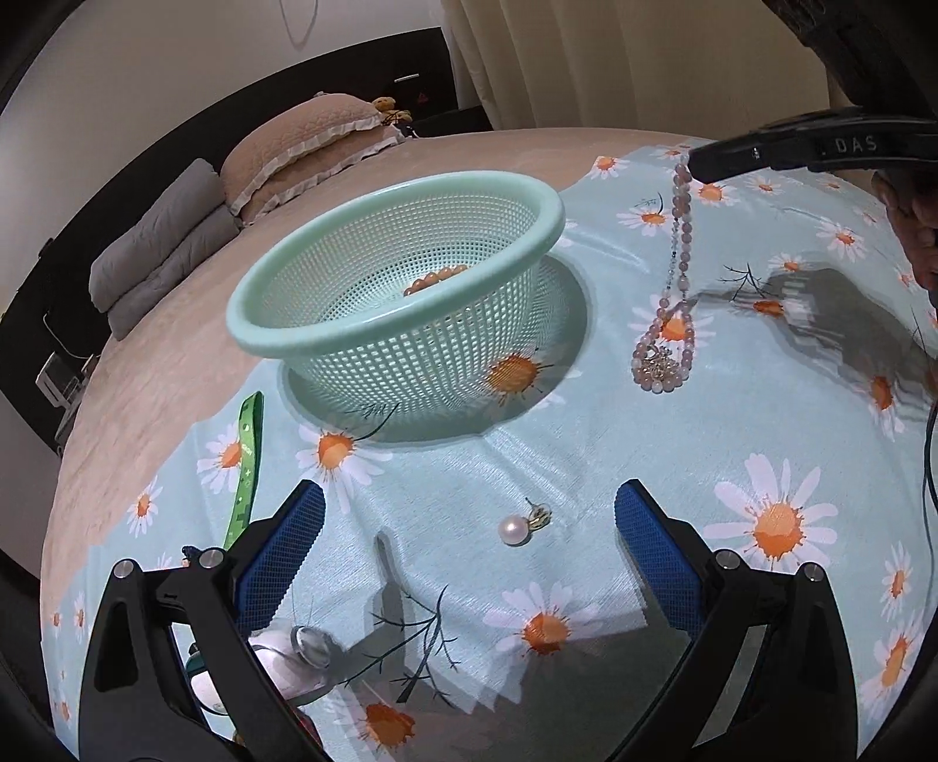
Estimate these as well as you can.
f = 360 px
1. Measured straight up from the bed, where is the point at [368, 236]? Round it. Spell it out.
five centimetres
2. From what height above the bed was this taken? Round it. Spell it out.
fourteen centimetres
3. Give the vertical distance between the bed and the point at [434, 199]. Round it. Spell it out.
six centimetres
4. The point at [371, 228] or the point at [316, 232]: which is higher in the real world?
the point at [316, 232]
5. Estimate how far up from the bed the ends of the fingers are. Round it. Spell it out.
two centimetres
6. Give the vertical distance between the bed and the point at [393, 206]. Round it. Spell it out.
six centimetres
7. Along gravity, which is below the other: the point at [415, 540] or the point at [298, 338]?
the point at [415, 540]
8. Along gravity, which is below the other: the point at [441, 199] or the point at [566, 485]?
the point at [566, 485]
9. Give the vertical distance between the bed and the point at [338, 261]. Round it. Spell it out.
four centimetres
